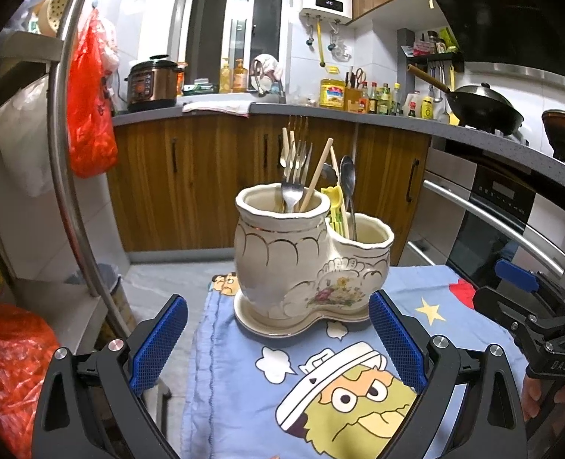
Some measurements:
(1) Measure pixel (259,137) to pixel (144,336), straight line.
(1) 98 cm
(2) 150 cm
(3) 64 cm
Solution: 1
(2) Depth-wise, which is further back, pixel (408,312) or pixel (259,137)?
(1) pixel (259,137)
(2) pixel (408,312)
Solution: 1
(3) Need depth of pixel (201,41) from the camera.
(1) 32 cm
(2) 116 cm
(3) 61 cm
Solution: 2
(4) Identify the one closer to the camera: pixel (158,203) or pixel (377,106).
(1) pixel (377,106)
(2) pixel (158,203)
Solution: 2
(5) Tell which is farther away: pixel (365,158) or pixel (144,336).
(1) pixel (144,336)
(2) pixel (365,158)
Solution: 2
